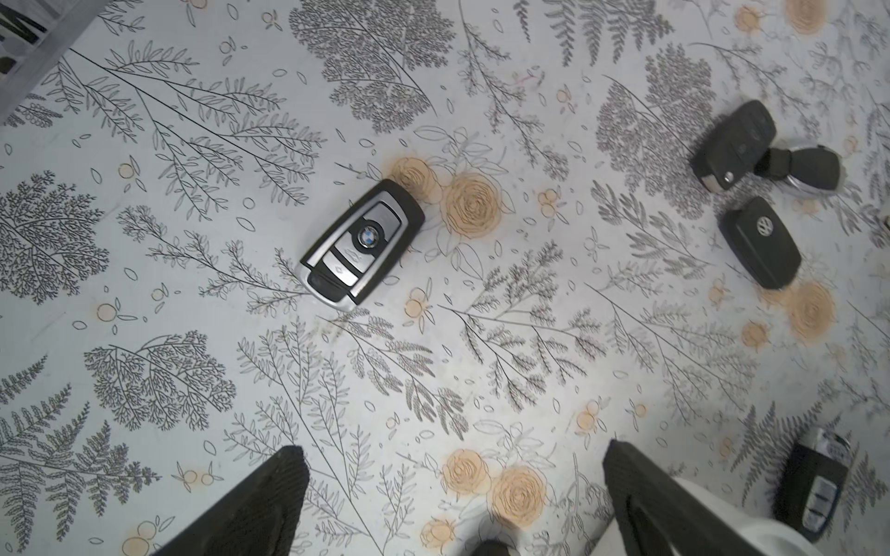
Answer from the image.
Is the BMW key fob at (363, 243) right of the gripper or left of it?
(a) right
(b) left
b
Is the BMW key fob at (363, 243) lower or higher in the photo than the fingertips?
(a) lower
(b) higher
b
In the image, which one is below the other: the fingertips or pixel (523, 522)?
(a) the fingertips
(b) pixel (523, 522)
b
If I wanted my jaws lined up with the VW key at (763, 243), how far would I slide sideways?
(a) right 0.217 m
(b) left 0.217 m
a
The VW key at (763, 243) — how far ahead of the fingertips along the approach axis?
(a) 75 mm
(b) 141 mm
b
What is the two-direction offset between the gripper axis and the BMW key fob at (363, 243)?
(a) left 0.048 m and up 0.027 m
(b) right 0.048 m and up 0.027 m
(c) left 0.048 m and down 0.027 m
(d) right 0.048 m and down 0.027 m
a
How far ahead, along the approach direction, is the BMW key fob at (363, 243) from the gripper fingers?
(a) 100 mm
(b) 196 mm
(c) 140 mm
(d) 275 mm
a
